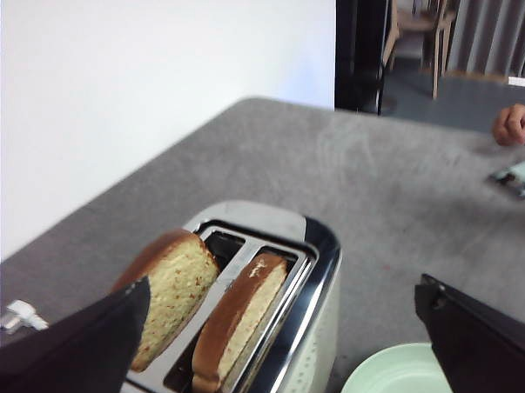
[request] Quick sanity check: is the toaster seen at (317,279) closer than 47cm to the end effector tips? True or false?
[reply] true
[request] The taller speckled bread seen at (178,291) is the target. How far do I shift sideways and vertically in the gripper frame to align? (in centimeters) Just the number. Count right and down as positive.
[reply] -8.5, 9.9
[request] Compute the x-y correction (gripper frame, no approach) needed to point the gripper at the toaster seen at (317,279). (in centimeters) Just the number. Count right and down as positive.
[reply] 2.6, 9.5
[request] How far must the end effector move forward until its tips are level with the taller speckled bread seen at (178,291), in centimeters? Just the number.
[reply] 15.5
